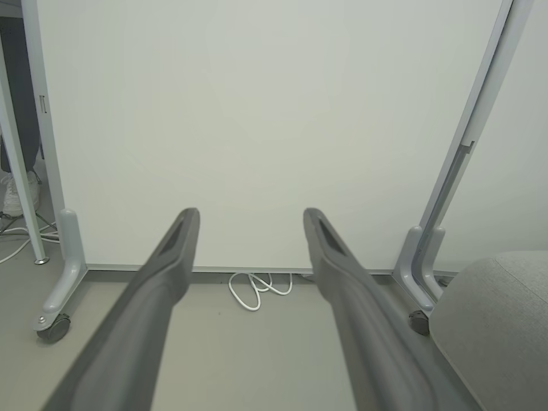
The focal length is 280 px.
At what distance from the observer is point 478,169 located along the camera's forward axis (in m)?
0.79

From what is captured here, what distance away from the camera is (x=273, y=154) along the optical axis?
679 mm

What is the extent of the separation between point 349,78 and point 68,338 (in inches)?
34.69

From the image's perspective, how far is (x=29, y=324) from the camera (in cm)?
63.4

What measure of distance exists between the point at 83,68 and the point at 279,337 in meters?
0.76

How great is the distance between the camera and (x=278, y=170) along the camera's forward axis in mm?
700

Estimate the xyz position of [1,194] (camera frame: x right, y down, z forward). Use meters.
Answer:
(-1.104, -0.041, 1.047)

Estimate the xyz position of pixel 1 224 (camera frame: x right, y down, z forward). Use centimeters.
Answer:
(-98.1, 7.1, 93.5)

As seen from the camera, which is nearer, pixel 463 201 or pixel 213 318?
pixel 213 318

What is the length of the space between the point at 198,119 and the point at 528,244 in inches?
44.48

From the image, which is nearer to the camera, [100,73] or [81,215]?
[100,73]

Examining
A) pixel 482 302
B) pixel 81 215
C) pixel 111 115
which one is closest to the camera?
pixel 482 302

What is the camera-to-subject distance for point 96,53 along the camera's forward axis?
1.735 feet

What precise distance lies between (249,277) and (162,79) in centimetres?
60.9

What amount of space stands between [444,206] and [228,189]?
2.057 feet

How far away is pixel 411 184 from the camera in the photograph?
0.78m

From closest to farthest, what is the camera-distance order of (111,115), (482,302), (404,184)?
(482,302)
(111,115)
(404,184)

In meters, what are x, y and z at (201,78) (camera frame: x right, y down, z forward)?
(-0.154, -0.272, 0.579)

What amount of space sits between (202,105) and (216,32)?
0.490 feet

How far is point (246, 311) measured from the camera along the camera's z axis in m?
0.78

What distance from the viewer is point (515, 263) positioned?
52.9 centimetres

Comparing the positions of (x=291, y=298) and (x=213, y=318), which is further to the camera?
(x=291, y=298)

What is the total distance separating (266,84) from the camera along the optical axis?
1.984 ft
